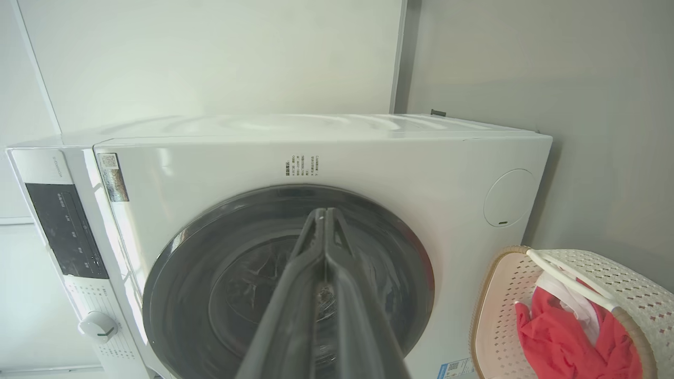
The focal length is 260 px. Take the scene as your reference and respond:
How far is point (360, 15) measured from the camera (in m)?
0.849

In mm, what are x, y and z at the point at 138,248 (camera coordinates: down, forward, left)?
(60, 394, 307)

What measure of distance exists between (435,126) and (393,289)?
1.118ft

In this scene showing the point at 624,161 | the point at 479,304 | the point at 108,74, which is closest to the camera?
the point at 624,161

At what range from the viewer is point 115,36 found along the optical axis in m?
0.750

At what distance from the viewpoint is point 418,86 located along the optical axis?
96.5cm

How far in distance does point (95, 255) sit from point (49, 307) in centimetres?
104.0

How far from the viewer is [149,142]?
341 millimetres

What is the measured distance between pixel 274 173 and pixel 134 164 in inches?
7.27

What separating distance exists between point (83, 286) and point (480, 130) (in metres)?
0.778

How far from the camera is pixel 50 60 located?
2.417 ft

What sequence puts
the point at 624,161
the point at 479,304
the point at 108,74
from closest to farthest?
the point at 624,161, the point at 479,304, the point at 108,74

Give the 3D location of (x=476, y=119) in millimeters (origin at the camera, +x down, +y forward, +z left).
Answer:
(-234, 668, -359)

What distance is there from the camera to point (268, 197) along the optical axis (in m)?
0.377

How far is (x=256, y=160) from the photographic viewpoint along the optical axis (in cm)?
36.9

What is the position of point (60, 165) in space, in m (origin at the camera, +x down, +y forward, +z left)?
(-0.065, 0.368, 0.410)

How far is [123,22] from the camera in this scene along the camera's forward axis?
0.739 m

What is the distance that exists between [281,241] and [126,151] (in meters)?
0.248

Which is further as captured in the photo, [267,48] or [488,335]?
[267,48]

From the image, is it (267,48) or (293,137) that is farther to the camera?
(267,48)

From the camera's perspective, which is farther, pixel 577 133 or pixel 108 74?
pixel 108 74

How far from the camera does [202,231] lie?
0.380m

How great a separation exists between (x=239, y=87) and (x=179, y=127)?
19.07 inches
